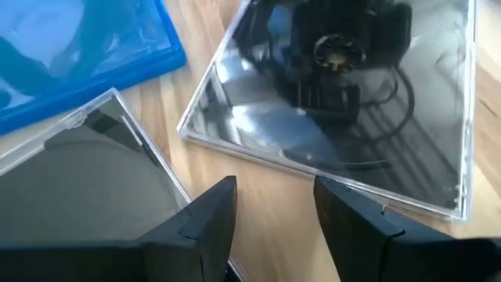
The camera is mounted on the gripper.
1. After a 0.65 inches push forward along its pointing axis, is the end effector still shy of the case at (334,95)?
Yes.
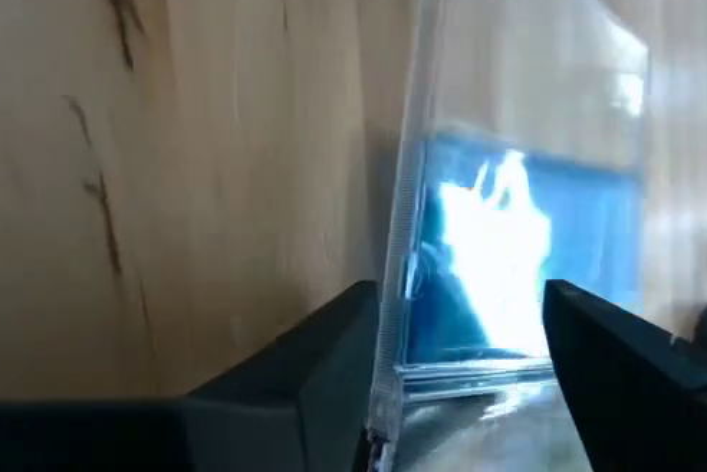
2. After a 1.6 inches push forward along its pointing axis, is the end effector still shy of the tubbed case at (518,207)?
Yes.
